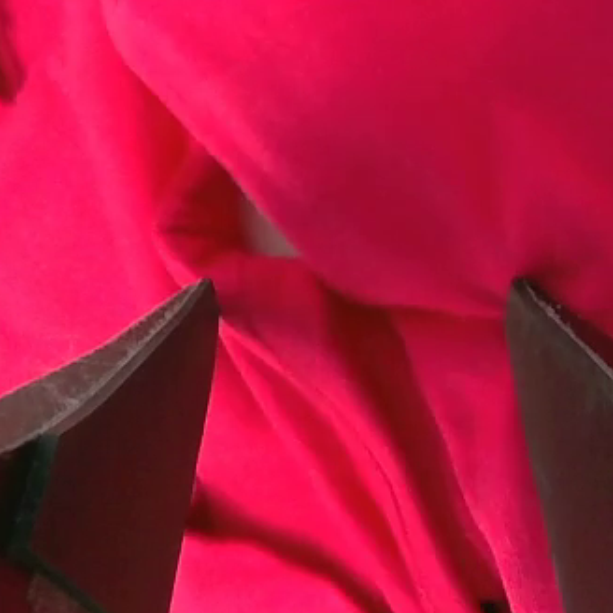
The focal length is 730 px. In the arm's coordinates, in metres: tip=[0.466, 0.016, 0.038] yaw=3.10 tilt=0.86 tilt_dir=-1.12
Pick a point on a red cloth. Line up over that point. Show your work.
Red cloth: at (440, 2)
Where the gripper would land: (365, 302)
Error right in the picture: about 0.021 m
Error up in the picture: about 0.058 m
Picture right, in the arm's axes = (cos(yaw), sin(yaw)) = (cos(3.10), sin(3.10)) = (-0.999, 0.042)
Picture up, in the arm's axes = (-sin(yaw), cos(yaw)) = (-0.042, -0.999)
Move = error right * picture right + error up * picture up = 0.021 * (-0.999, 0.042) + 0.058 * (-0.042, -0.999) = (-0.023, -0.057) m
New position = tip + move = (0.466, 0.016) + (-0.023, -0.057) = (0.443, -0.041) m
Distance to move = sqrt((-0.023)^2 + (-0.057)^2) = 0.061 m
Lined up before moving (within 0.02 m)? 0.061 >= 0.02, so no
